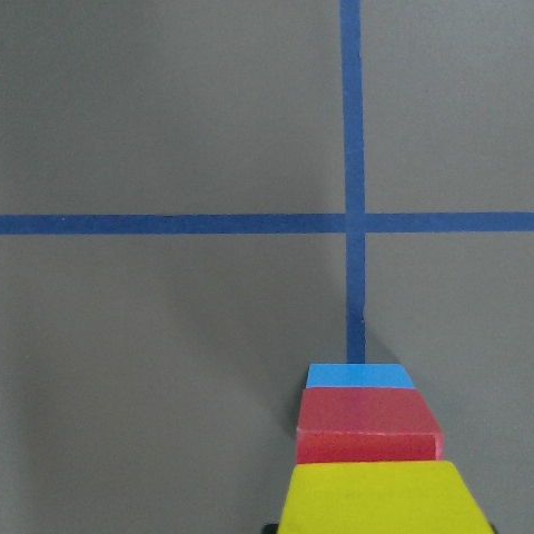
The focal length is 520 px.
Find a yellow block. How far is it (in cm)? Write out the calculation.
Location: (349, 497)
Endpoints: (287, 497), (472, 497)
Span in pixels = 472 - 287 = 185 px
Real span ~ 5.2 cm
Distance = focal length * real span / span in pixels = 520 * 5.2 / 185 = 14.6 cm
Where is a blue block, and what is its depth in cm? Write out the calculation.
Location: (325, 375)
Endpoints: (308, 376), (408, 376)
Span in pixels = 408 - 308 = 100 px
Real span ~ 4.8 cm
Distance = focal length * real span / span in pixels = 520 * 4.8 / 100 = 25.0 cm
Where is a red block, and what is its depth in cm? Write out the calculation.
Location: (347, 423)
Endpoints: (298, 425), (436, 422)
Span in pixels = sqrt((436 - 298)**2 + (425 - 422)**2) = 138 px
Real span ~ 5.1 cm
Distance = focal length * real span / span in pixels = 520 * 5.1 / 138 = 19.2 cm
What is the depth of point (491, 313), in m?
0.270
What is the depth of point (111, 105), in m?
0.257
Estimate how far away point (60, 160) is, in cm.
25.8
